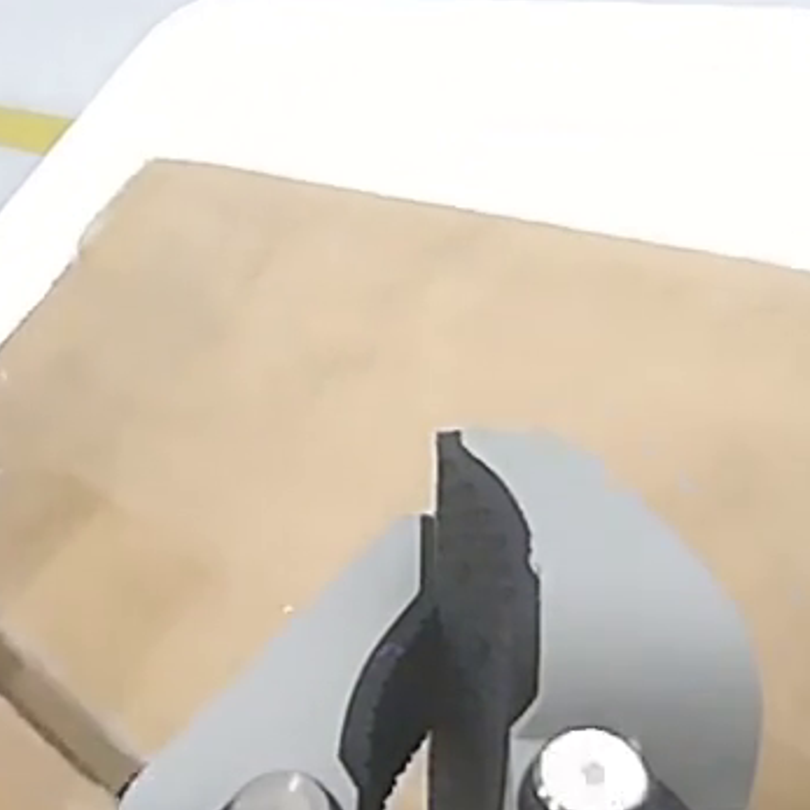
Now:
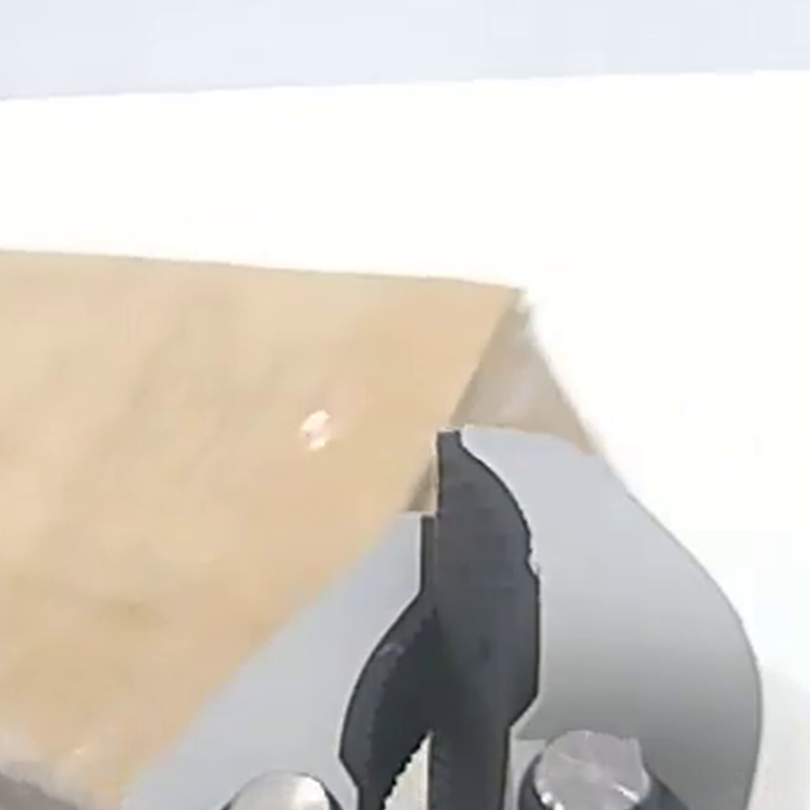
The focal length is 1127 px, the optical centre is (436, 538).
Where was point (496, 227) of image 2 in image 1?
out of view
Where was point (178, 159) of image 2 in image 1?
[598, 85]
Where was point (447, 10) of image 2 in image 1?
out of view
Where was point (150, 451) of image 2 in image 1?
out of view
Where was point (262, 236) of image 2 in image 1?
[719, 197]
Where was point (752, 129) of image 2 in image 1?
out of view
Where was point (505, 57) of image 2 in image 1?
out of view
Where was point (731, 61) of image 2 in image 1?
out of view
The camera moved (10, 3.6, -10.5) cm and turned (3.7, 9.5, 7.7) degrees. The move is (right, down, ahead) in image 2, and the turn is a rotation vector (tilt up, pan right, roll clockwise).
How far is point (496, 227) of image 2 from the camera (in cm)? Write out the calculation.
Match in image 1: out of view, so can't triangulate
Estimated depth ≈ 46.0 cm
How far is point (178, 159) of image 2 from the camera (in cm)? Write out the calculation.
Match in image 1: (598, 85)
Lens distortion: too large to triangulate
Estimated depth ≈ 58.6 cm
